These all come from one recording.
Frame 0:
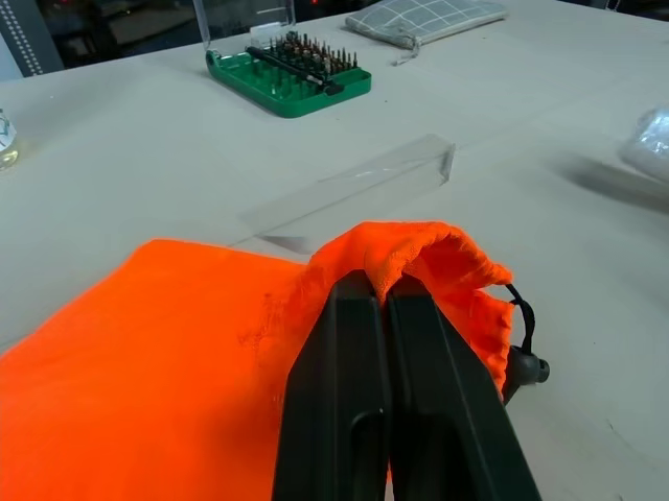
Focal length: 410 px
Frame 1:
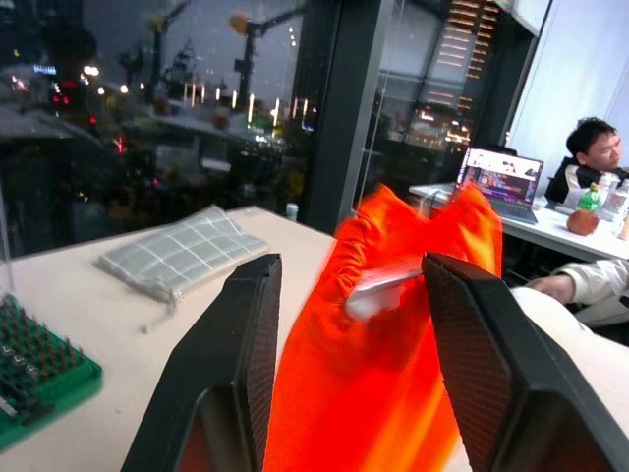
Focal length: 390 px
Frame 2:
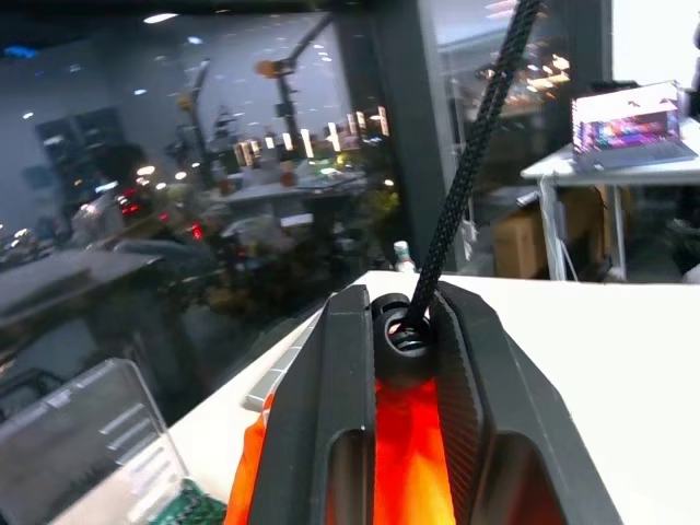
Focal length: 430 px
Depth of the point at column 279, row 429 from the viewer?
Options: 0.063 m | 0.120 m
0.063 m
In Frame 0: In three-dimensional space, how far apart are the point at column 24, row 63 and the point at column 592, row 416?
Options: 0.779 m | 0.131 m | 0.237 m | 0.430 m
0.779 m
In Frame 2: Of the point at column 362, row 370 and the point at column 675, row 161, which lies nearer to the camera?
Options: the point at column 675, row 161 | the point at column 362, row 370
the point at column 362, row 370
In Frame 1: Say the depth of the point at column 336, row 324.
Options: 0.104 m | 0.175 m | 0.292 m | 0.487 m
0.104 m
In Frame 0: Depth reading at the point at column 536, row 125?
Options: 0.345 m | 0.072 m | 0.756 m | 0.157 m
0.345 m
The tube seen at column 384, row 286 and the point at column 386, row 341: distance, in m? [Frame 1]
0.014 m.
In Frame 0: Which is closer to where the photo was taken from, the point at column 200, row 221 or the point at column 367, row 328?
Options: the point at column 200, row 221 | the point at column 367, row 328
the point at column 367, row 328
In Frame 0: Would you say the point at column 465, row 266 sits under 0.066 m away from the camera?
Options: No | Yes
No
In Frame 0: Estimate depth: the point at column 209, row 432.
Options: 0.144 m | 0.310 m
0.144 m
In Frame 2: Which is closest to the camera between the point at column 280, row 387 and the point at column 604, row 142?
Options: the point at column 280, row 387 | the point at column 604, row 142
the point at column 280, row 387
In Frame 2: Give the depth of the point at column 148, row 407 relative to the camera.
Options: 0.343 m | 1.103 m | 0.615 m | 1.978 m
0.343 m
